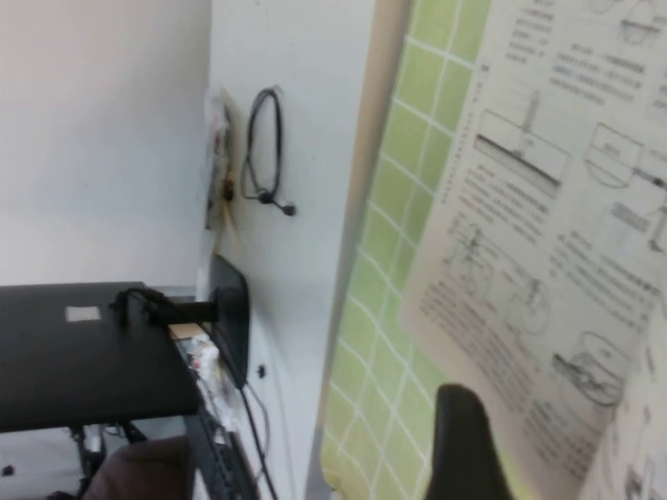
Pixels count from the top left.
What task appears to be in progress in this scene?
Possibly handling printed paper sheets
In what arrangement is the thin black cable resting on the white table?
Coiled in a loop
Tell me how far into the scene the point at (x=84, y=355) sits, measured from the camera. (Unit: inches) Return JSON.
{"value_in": 31.3}
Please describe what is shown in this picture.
The picture is a tilted view of printed pages with line diagrams on a green checked surface, beside a white table holding a cable and a black monitor-like object.
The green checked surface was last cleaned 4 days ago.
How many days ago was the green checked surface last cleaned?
The green checked surface was last cleaned 4 days ago.
